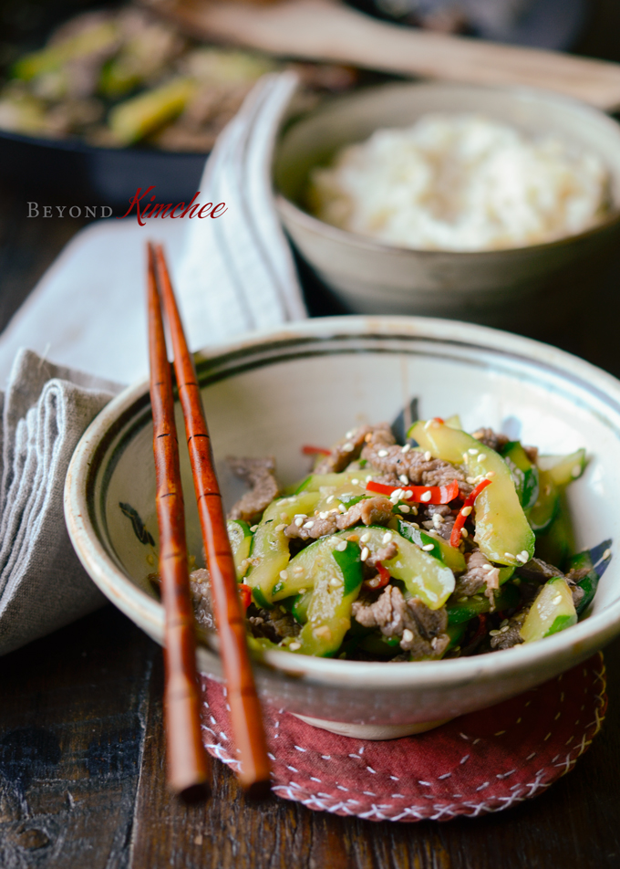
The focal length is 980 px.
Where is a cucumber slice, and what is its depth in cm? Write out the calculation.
Position in the image: (400, 566)
Edge pixels: (276, 575), (451, 571)
Apparent size = sqrt((451 - 276)^2 + (575 - 571)^2) = 175 px
Real size: about 5.7 cm
Depth = focal length * real size / apparent size = 980 * 5.7 / 175 = 31.9 cm
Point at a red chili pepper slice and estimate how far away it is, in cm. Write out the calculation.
Position in the image: (418, 492)
Edge pixels: (366, 487), (458, 494)
Apparent size = sqrt((458 - 366)^2 + (494 - 487)^2) = 92 px
Real size: about 3.2 cm
Depth = focal length * real size / apparent size = 980 * 3.2 / 92 = 34.1 cm
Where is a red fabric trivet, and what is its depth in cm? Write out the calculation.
Position in the image: (431, 757)
Edge pixels: (215, 757), (598, 729)
Apparent size = sqrt((598 - 215)^2 + (757 - 729)^2) = 384 px
Real size: about 12.9 cm
Depth = focal length * real size / apparent size = 980 * 12.9 / 384 = 32.9 cm
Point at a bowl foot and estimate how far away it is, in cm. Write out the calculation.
Position in the image: (373, 728)
Edge pixels: (294, 716), (451, 719)
Apparent size = sqrt((451 - 294)^2 + (719 - 716)^2) = 157 px
Real size: about 5.2 cm
Depth = focal length * real size / apparent size = 980 * 5.2 / 157 = 32.5 cm
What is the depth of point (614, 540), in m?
0.348
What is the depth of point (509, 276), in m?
0.457
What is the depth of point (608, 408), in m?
0.368
